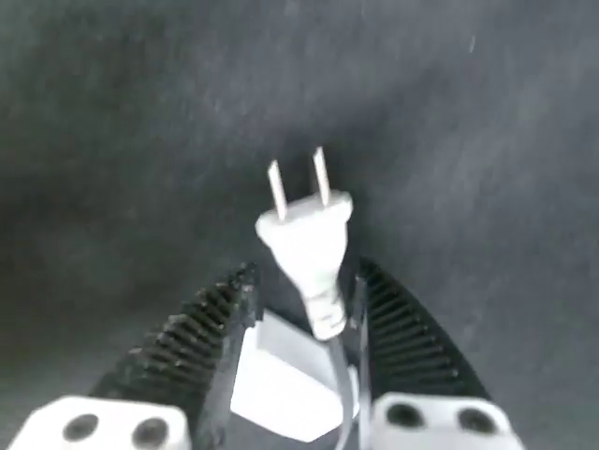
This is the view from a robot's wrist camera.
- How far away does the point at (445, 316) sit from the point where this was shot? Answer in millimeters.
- 142 millimeters or so.
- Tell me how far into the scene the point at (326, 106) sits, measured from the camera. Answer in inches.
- Estimated at 4.2 inches.
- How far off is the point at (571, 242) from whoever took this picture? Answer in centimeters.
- The point at (571, 242) sits about 12.1 centimeters away.
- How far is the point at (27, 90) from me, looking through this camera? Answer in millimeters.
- Close to 112 millimeters.
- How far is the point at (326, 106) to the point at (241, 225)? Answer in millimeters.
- ~45 millimeters
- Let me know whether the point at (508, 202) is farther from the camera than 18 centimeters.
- no
